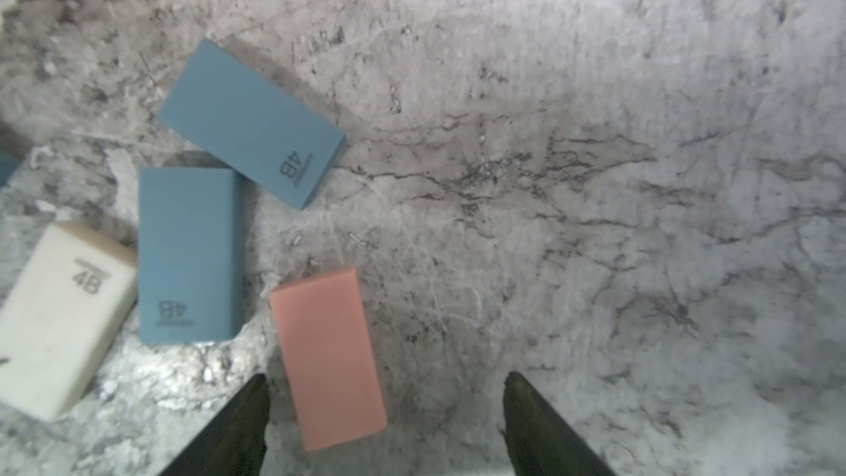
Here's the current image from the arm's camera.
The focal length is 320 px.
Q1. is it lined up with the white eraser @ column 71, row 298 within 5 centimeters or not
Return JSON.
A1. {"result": false}

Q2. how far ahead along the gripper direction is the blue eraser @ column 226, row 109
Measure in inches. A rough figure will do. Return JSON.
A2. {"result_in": 1}

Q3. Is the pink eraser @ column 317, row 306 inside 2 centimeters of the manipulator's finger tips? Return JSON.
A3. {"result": false}

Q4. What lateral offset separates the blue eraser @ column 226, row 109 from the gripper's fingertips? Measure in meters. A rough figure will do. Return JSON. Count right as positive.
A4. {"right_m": -0.05}

